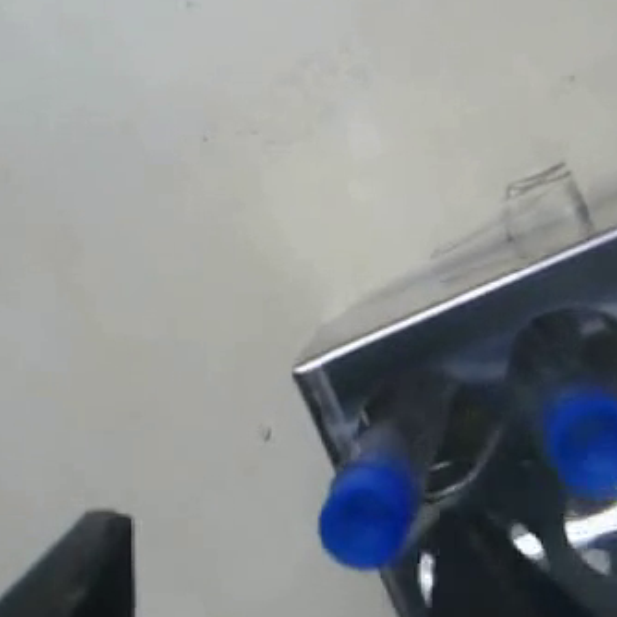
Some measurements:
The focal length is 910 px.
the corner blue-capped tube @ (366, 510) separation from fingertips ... 19 mm.
